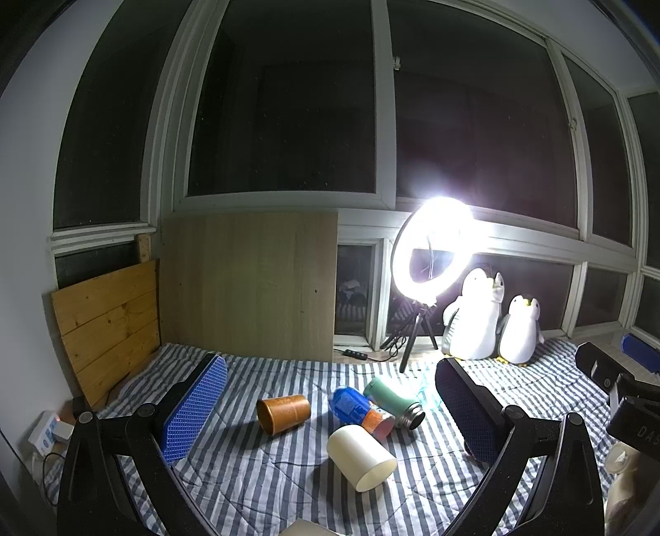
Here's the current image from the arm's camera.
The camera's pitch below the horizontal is 11 degrees.
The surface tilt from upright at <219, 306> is 13 degrees.
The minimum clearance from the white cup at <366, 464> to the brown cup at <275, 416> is 0.09 metres.
